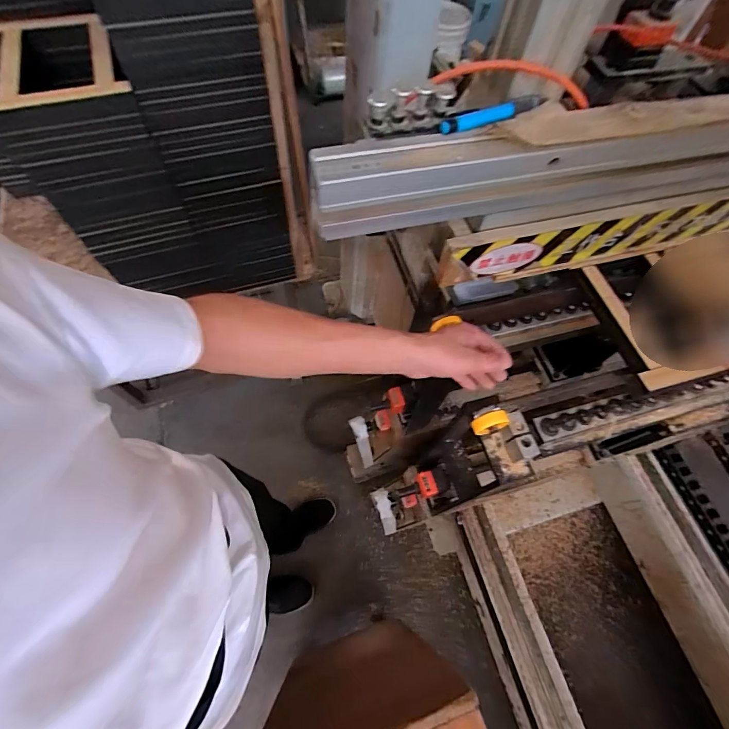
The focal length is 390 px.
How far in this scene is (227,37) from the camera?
513 mm

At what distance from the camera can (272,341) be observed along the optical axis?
1.374 ft

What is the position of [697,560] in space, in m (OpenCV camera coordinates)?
(1.001, 0.589, 1.162)

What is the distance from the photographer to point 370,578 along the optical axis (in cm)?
133.4

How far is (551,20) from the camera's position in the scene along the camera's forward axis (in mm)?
338

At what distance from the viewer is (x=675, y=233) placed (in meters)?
0.615

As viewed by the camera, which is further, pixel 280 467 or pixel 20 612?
pixel 280 467

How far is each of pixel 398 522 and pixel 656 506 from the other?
829mm

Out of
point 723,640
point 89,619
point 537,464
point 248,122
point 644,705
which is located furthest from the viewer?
point 644,705

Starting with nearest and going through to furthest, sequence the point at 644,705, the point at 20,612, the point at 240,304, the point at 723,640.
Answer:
the point at 20,612
the point at 240,304
the point at 723,640
the point at 644,705

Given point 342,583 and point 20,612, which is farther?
point 342,583

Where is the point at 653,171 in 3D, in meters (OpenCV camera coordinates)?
(0.351, -0.235, 0.470)

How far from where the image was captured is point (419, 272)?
2.490 ft

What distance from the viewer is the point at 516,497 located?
1423 millimetres

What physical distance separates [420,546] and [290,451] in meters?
0.600

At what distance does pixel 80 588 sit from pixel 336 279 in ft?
6.337

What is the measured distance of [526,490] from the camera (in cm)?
143.9

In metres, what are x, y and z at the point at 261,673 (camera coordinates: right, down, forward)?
(-0.318, 0.956, 1.197)

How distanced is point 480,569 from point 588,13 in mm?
1187

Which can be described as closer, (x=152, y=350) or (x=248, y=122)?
(x=152, y=350)

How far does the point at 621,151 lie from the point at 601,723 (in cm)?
164.3

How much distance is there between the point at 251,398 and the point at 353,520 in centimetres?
63.3

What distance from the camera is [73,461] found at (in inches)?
8.52
